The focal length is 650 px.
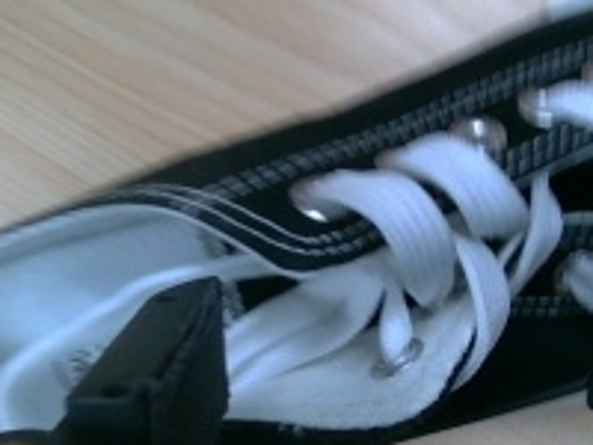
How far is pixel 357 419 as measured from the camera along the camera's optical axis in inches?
5.86

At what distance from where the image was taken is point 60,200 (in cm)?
18.2

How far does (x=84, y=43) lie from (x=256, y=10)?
0.157 feet

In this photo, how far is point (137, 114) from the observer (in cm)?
18.2

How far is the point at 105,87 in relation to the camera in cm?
18.4

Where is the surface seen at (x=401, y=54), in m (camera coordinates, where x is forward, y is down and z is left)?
(0.177, -0.045, -0.029)

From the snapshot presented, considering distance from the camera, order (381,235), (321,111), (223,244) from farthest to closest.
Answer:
1. (321,111)
2. (223,244)
3. (381,235)

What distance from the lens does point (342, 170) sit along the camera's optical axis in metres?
0.14

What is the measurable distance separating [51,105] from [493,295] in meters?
0.13

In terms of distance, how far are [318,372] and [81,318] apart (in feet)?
0.20

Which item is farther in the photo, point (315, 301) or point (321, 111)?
point (321, 111)

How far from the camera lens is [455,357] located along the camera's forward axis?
0.450 ft

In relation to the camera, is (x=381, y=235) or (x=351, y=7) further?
(x=351, y=7)

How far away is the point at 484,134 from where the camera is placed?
0.464ft

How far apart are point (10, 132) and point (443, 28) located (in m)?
0.12

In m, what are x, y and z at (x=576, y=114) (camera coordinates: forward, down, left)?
(0.144, -0.025, -0.064)

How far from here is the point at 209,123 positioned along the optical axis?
180 millimetres

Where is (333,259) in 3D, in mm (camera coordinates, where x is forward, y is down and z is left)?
(135, 8, -8)

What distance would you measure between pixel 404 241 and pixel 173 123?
0.274 feet

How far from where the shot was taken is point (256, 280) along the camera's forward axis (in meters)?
0.15

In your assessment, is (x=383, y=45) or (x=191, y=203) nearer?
(x=191, y=203)

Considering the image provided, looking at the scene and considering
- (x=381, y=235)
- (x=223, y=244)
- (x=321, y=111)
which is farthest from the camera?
(x=321, y=111)

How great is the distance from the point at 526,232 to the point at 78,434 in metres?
0.10
